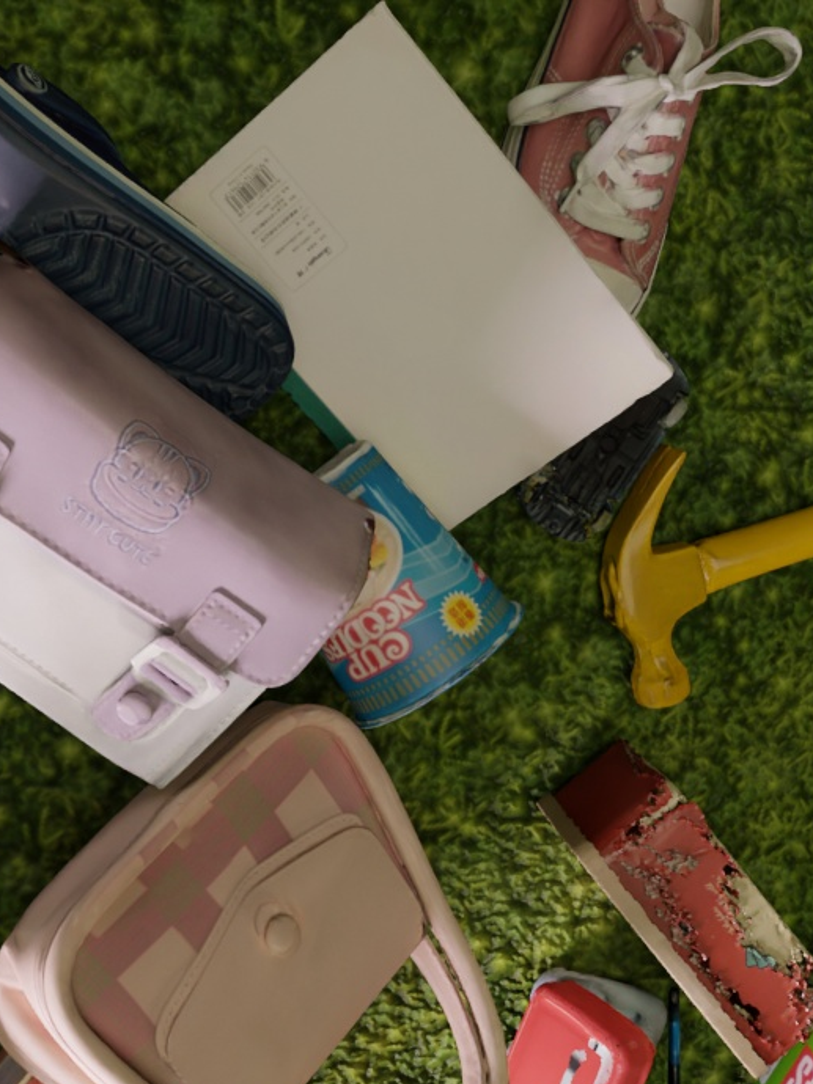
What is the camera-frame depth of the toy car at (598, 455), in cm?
71.7
